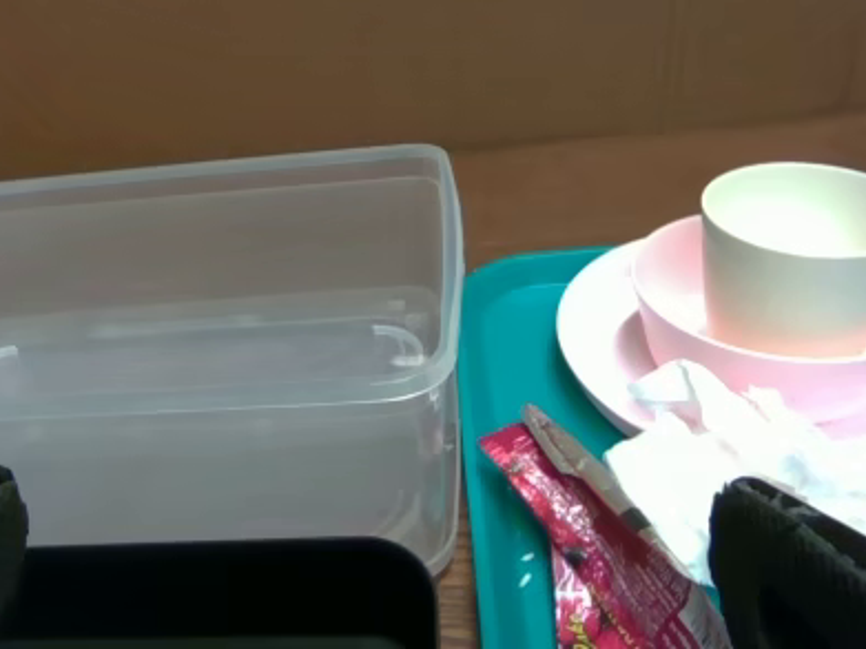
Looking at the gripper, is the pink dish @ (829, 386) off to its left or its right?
right
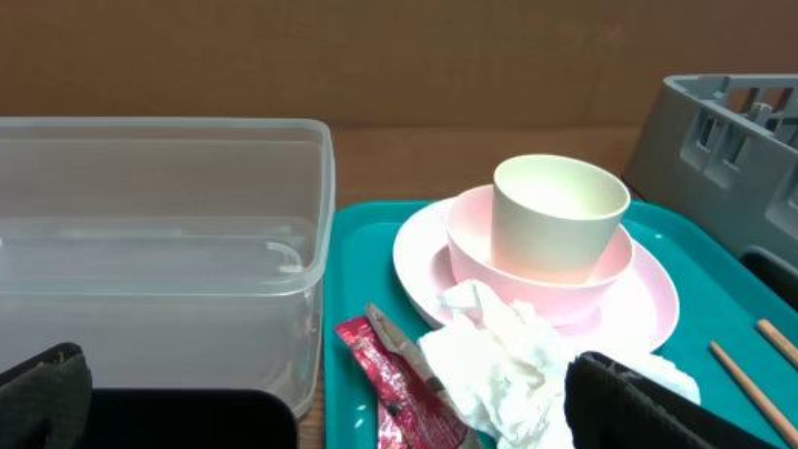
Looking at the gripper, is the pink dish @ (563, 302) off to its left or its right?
right
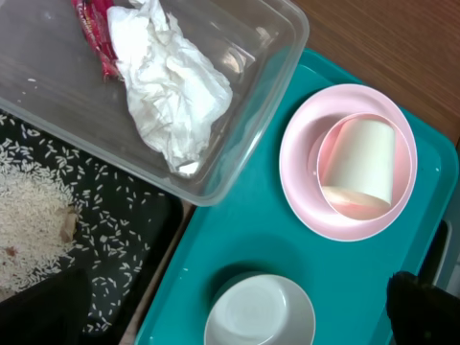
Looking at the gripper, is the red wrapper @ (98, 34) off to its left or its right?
left
